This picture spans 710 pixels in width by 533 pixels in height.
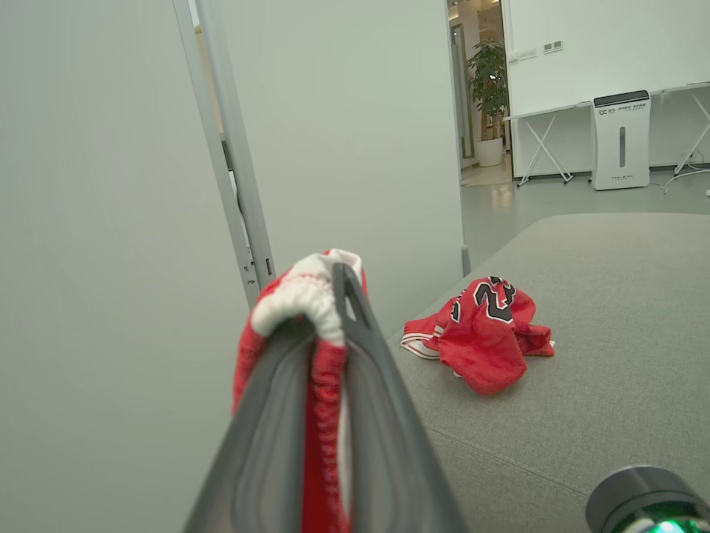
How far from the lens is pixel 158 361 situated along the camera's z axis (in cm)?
56.0

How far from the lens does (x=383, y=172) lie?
1009 millimetres

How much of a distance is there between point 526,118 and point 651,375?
3709mm

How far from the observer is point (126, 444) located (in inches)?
20.80

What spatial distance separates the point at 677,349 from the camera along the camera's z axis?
0.49m

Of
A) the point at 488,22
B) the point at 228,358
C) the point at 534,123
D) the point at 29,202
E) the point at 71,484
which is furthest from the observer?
the point at 488,22

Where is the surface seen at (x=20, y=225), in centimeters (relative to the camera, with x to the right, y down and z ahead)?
(-42.0, -5.1, 40.2)

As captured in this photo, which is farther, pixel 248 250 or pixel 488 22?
pixel 488 22

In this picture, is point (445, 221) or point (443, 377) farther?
point (445, 221)

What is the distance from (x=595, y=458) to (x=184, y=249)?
604mm

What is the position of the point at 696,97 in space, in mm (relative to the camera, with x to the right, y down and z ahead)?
(2643, -1309, 2897)

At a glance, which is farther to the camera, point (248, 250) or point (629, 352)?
point (248, 250)

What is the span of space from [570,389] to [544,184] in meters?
3.72

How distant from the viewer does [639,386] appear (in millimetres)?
445

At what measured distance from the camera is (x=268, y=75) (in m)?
0.68

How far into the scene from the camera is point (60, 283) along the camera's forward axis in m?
0.44

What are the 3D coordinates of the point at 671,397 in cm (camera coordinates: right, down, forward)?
(34.6, 14.4, 42.2)

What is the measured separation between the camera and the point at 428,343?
0.55m

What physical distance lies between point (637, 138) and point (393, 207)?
2837 millimetres

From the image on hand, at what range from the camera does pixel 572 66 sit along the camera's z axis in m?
3.15

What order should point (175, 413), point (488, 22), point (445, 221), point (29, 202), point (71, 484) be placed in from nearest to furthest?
1. point (29, 202)
2. point (71, 484)
3. point (175, 413)
4. point (445, 221)
5. point (488, 22)

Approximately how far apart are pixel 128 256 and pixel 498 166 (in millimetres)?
4774

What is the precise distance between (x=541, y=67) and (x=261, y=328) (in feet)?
13.24
